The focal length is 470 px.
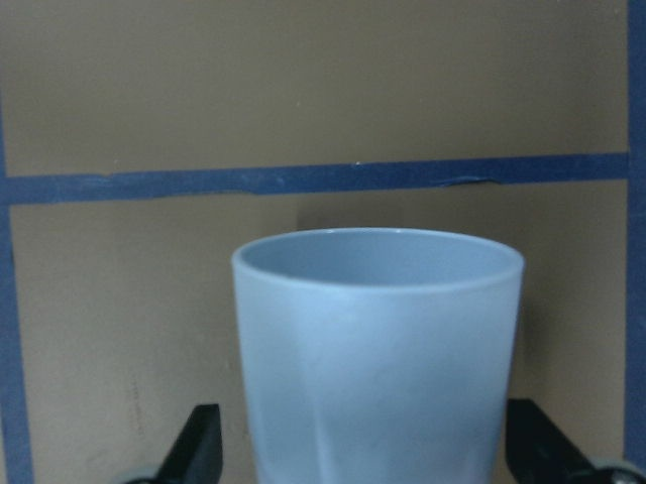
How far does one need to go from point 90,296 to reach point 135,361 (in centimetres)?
2.9

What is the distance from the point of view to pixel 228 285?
0.172m

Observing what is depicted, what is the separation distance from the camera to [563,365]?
0.182 meters

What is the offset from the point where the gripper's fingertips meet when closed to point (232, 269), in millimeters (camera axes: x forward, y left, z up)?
(9, 45, 48)

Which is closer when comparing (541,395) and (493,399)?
(493,399)

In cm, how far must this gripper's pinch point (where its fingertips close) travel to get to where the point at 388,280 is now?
4.6

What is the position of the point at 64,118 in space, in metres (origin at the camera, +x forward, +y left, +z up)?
(0.165, 0.092, 0.044)

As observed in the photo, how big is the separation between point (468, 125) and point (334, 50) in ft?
0.182

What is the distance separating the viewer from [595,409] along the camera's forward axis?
0.184 metres

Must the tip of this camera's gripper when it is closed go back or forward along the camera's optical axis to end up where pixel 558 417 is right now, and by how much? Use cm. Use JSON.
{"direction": "forward", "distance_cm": 2.3}

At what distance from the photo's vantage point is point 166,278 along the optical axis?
6.72 inches

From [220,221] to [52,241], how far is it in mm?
60

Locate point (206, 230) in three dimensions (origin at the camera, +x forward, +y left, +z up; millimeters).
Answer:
(170, 43, 5)

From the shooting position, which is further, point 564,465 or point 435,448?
point 435,448

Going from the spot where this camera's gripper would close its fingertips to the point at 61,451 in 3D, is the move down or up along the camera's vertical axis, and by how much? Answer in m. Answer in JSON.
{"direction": "down", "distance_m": 0.020}

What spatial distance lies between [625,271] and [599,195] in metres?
0.032

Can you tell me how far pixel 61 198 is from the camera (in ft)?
0.547

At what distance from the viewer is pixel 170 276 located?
17.1cm

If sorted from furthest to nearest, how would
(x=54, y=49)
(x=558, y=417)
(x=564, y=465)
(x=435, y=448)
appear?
(x=558, y=417)
(x=54, y=49)
(x=435, y=448)
(x=564, y=465)

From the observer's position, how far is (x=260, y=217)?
6.72 inches

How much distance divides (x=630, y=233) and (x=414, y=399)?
11.5 cm

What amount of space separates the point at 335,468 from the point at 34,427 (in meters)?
0.118

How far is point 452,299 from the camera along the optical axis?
13.0 centimetres

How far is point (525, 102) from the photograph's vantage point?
0.172 meters

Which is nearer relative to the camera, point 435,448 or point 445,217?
point 435,448

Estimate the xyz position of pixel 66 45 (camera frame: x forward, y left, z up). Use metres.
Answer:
(0.163, 0.090, 0.069)

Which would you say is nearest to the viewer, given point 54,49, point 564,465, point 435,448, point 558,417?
point 564,465
